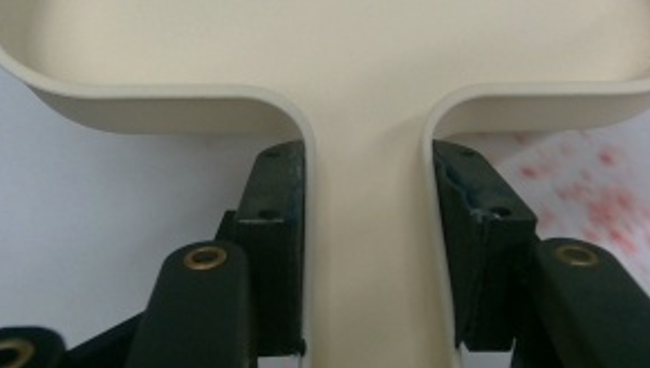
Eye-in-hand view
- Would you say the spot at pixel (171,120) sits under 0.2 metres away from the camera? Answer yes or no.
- yes
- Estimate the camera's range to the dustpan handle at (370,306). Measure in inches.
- approx. 3.6 inches
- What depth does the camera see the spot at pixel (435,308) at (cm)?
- approx. 8.7 centimetres
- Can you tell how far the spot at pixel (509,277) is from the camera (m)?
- approx. 0.070 metres
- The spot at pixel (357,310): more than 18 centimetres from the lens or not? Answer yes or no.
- no
